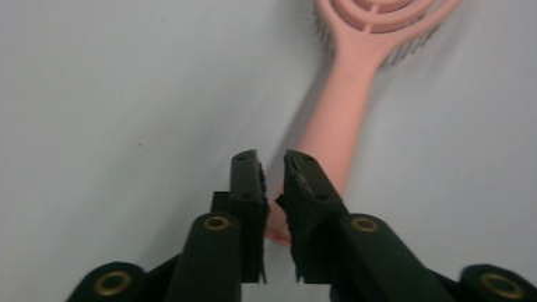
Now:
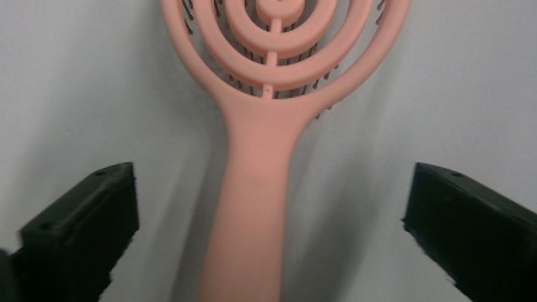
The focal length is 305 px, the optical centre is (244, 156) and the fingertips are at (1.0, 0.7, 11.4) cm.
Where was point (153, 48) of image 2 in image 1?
[285, 7]
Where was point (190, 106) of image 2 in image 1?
[305, 47]
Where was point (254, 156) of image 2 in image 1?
[351, 63]
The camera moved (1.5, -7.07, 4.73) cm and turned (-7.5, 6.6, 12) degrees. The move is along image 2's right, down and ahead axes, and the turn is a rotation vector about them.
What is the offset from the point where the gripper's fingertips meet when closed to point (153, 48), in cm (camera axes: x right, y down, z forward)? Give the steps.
Same point in image 1: (285, 7)
Lens distortion: small
Corrected for the turn = (285, 7) rotated by (7.5, -6.6, -12) degrees = (213, -47)
Disparity in y = -47 - 48 = -95 px
Pixels from centre = -47 - 156 = -203 px
Depth = (focal length × move down - pixels from centre × move ahead) / disparity = (305 × (-7.07) - (-203) × 4.73) / (-95) = (-2156.35 - (-960.19)) / (-95) = -1196.16 / (-95) = 12.6 cm
Right of the camera = (x - centre x) × depth / focal length = (153 - 244) × 12.6 / 305 = -3.8 cm
Down from the camera = (y - centre y) × depth / focal length = (48 - 156) × 12.6 / 305 = -4.5 cm
Offset = (right, down, depth) - fingertips = (-3.8, -4.5, 12.6) - (1.0, 0.7, 11.4) = (-4.8, -5.2, 1.2) cm
Between the fingers? no
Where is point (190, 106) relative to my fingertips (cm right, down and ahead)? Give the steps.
Same point in image 1: (305, 47)
Lens distortion: small
Corrected for the turn = (305, 47) rotated by (7.5, -6.6, -12) degrees = (243, -6)
Disparity in y = -6 - 106 = -112 px
Pixels from centre = -6 - 156 = -162 px
Depth = (focal length × move down - pixels from centre × move ahead) / disparity = (305 × (-7.07) - (-162) × 4.73) / (-112) = (-2156.35 - (-766.26)) / (-112) = -1390.09 / (-112) = 12.4 cm
Right of the camera = (x - centre x) × depth / focal length = (190 - 244) × 12.4 / 305 = -2.2 cm
Down from the camera = (y - centre y) × depth / focal length = (106 - 156) × 12.4 / 305 = -2.0 cm
Offset = (right, down, depth) - fingertips = (-2.2, -2.0, 12.4) - (1.0, 0.7, 11.4) = (-3.2, -2.7, 1.0) cm
Between the fingers? no
